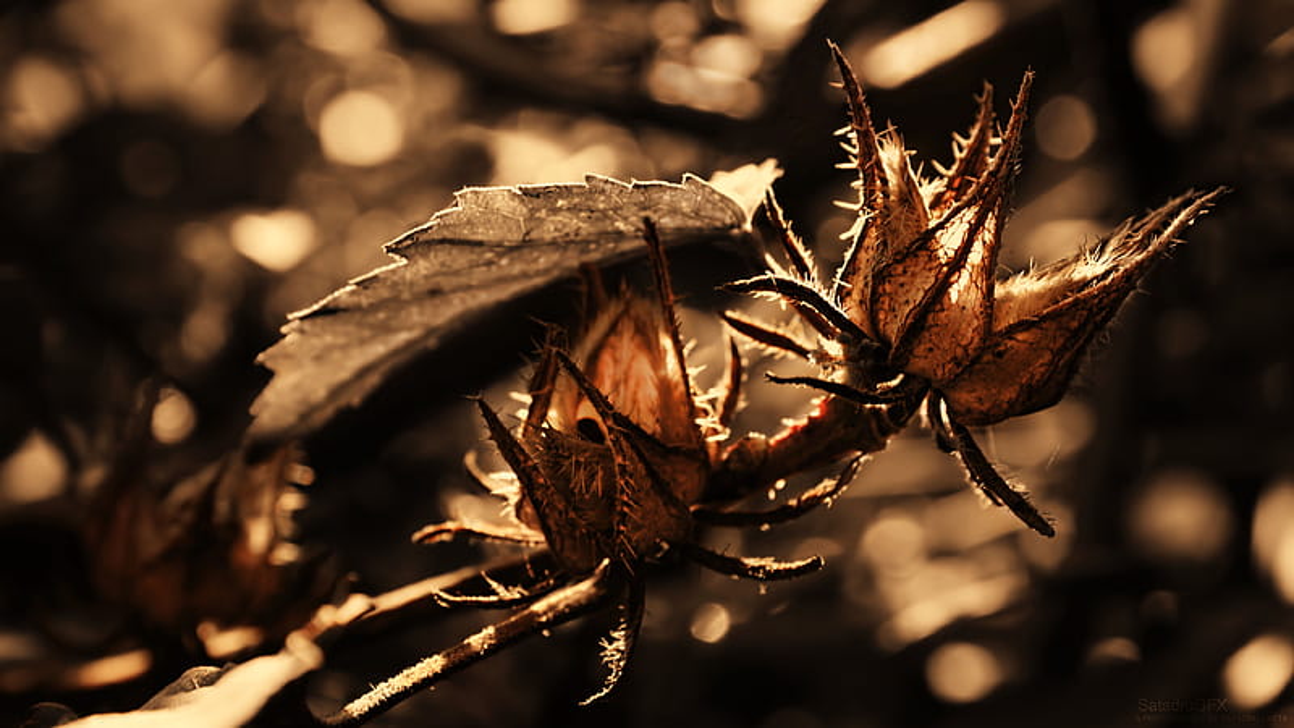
Prompt: What depth does the camera see the dried seed pod near <940, 303> at in inches?
Response: 4.6

Prompt: Quick one: depth of the spot at pixel <408, 311> in inches?
Response: 5.1

Prompt: Please tell me the depth of the spot at pixel <1040, 342> as seen from the camera. Use inches.
Response: 4.5

Prompt: Estimate how far from the lens the spot at pixel <319, 355> is. Use inches.
Response: 5.2

Prompt: Can you tell how far the spot at pixel <969, 371> is from the camera in inches?
Response: 4.6

